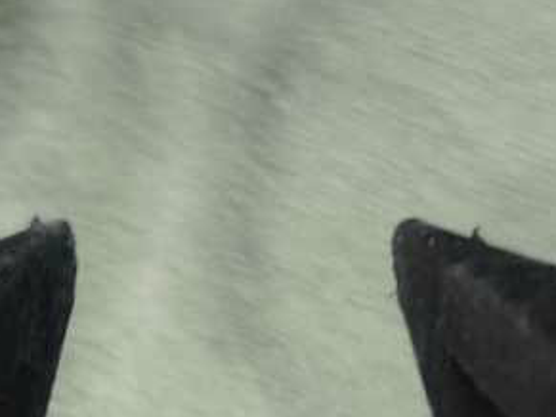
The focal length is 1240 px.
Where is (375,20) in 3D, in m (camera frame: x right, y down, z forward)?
(0.023, -0.044, 0.292)

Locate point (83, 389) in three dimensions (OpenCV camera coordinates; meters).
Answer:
(-0.046, 0.043, 0.294)

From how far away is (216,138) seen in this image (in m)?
0.292

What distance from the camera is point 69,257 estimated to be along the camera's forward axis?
0.477 feet

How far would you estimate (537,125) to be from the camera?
0.287 metres

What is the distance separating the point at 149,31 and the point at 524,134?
0.299ft

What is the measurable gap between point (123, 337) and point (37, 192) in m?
0.040

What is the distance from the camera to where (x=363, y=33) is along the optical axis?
0.958 feet

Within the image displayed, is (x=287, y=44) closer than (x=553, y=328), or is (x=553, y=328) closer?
(x=553, y=328)

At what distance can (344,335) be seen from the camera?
29.0 cm

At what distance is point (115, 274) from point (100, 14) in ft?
0.206

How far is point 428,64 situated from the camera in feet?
0.952

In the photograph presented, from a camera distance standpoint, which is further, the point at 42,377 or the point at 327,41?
the point at 327,41

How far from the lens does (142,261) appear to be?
0.293 metres

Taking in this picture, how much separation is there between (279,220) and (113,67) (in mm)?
54

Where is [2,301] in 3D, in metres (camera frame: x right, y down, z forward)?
(-0.025, 0.008, 0.111)

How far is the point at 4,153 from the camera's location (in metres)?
0.296

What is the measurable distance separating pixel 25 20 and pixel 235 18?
0.051 metres

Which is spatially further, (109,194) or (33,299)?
(109,194)

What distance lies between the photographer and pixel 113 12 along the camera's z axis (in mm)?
298
